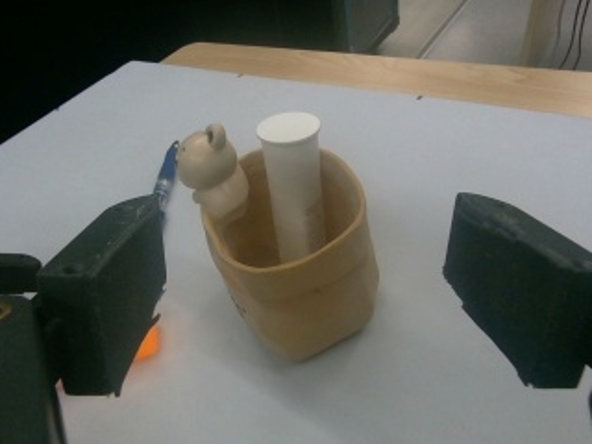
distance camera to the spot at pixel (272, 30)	126.7 centimeters
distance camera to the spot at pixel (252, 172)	19.2 centimeters
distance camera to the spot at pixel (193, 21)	101.8 centimeters
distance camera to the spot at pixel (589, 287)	6.9 centimeters
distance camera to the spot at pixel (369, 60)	44.7 centimeters
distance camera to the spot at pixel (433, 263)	22.3 centimeters
